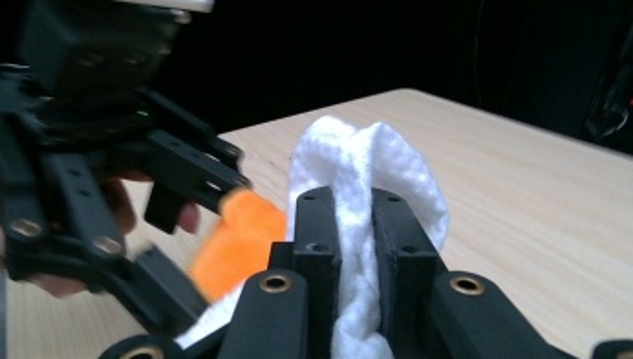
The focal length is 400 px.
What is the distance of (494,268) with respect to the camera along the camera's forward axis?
0.301m

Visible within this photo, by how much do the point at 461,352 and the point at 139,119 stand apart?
0.167 m

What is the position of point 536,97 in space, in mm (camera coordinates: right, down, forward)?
(863, -318, 1579)

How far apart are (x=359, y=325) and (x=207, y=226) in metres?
0.295

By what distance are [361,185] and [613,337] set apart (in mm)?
248

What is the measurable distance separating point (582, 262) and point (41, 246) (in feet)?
1.136

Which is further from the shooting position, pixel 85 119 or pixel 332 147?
pixel 85 119

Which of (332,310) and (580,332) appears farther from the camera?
(580,332)

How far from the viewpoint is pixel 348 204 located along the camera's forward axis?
97mm

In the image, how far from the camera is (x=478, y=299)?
0.064m

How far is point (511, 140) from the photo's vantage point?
511mm

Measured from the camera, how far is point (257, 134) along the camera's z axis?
53.4cm

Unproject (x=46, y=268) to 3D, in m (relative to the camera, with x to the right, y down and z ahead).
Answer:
(-0.082, 0.027, 0.118)

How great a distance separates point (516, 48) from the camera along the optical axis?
157.2cm

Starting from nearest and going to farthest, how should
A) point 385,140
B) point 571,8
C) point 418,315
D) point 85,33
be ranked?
point 418,315 < point 385,140 < point 85,33 < point 571,8

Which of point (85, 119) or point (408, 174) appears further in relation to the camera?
point (85, 119)

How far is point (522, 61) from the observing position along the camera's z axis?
1.561 meters

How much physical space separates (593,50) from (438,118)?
1.226 m

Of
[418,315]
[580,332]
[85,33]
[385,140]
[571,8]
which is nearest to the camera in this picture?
[418,315]

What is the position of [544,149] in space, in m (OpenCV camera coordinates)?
(0.275, -0.036, 0.485)

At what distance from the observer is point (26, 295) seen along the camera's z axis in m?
0.279

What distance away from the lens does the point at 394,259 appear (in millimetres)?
76
